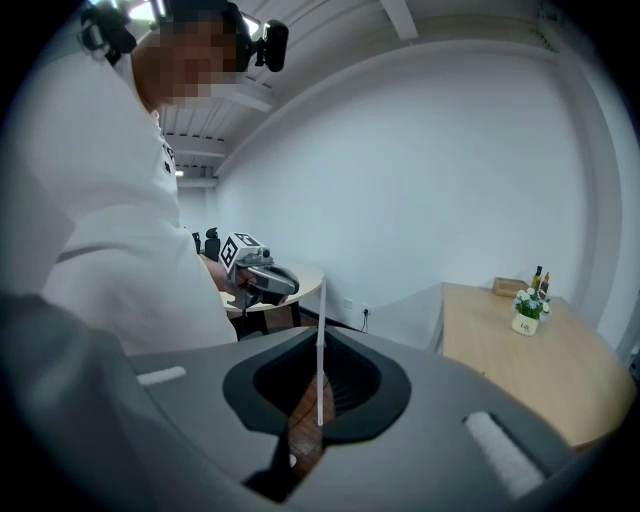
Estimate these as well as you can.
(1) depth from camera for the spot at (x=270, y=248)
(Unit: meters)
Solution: 2.180 meters
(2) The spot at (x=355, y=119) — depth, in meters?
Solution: 1.040 meters
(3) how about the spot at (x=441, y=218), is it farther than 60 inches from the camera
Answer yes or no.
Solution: no
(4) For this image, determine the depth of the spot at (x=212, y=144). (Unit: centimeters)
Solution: 258.0 centimeters
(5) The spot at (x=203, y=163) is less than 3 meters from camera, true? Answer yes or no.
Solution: no
